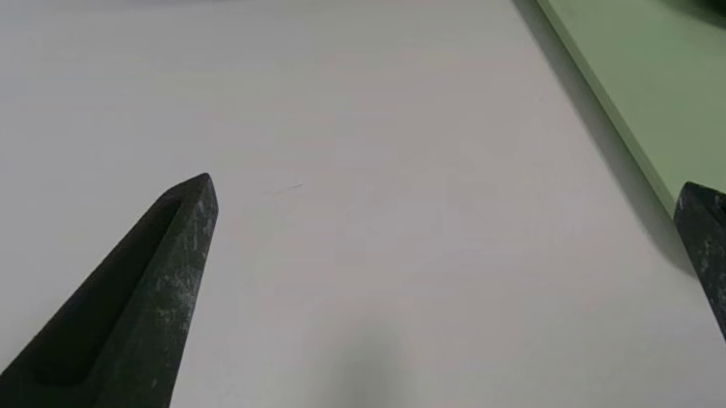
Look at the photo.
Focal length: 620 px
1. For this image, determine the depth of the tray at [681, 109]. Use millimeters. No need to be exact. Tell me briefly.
That's 290 millimeters.
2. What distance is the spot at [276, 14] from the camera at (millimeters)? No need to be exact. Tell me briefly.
I'd estimate 329 millimeters.
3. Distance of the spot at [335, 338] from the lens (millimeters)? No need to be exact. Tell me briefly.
Close to 223 millimeters.
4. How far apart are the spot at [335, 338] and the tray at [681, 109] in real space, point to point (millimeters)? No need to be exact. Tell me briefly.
About 199 millimeters.
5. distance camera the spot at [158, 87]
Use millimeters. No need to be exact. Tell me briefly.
I'd estimate 295 millimeters.
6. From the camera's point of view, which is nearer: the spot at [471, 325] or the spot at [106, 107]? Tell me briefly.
That would be the spot at [471, 325].
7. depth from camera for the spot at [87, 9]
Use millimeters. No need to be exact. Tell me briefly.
I'd estimate 328 millimeters.
